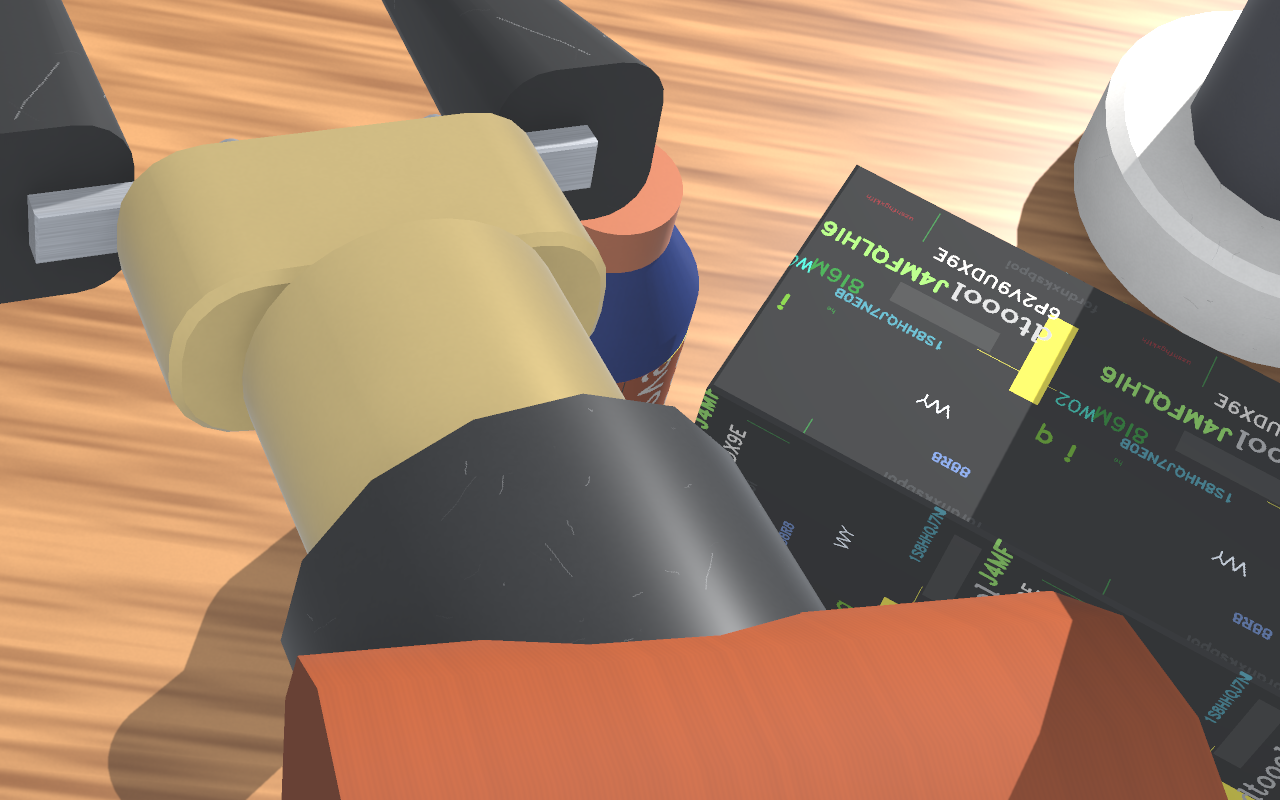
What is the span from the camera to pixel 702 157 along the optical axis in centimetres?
63.0

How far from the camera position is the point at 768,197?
625 mm

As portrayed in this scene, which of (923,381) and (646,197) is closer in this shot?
(923,381)

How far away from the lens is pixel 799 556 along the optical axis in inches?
16.52

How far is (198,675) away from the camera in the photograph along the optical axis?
0.51 m

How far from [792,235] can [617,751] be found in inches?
15.44

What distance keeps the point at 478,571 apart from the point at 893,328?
157mm

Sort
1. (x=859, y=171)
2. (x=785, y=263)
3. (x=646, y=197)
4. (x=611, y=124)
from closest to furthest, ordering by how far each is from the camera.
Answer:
(x=611, y=124) → (x=859, y=171) → (x=646, y=197) → (x=785, y=263)

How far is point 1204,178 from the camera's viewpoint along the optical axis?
2.001ft

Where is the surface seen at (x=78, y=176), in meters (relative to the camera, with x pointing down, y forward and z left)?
(-0.035, 0.353, 0.088)

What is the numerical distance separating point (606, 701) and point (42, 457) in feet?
1.06

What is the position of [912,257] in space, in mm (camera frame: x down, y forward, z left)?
(-27, 423, -51)

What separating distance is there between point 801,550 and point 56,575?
19.3 centimetres

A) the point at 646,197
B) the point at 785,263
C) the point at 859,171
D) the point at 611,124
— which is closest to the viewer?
the point at 611,124

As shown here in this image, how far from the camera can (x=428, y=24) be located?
0.40 m

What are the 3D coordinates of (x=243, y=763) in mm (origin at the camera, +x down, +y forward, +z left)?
(81, 500, 88)

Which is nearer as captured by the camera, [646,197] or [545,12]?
[545,12]

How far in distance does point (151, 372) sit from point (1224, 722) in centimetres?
28.3

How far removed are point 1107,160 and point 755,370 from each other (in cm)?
25.0

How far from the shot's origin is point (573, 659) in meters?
0.25

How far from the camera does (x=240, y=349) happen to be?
1.100 feet

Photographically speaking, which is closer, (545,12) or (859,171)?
(545,12)

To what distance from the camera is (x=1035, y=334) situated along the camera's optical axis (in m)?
0.42
